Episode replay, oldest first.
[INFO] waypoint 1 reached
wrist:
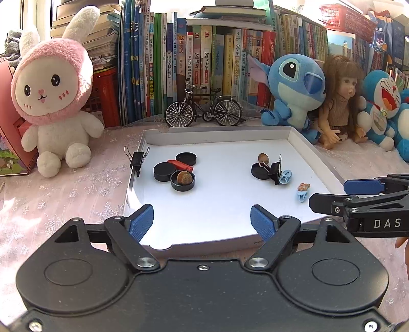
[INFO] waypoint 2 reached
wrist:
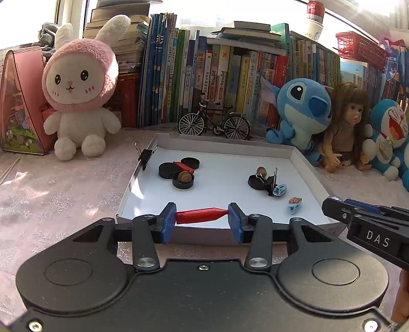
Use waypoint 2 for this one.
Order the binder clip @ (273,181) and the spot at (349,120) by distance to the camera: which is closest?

In the depth comparison of the binder clip @ (273,181) and the spot at (349,120), the closer one is the binder clip @ (273,181).

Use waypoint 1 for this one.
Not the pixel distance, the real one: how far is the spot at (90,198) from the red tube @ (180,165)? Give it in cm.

The actual distance between the spot at (90,198) and the red tube @ (180,165) is close to 14.2 centimetres.

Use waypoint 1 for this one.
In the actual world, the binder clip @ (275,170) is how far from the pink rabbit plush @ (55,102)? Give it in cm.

A straight line from the binder clip @ (275,170) to the pink rabbit plush @ (55,102) would be 36.1 centimetres long.

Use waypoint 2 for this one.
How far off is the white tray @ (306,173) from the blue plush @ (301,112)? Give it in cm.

The vector from the blue plush @ (301,112) to the white tray @ (306,173) has a length of 13.0 centimetres.

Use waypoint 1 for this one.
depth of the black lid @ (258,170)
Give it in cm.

Judging by eye, the black lid @ (258,170) is 28.3 centimetres from the camera.

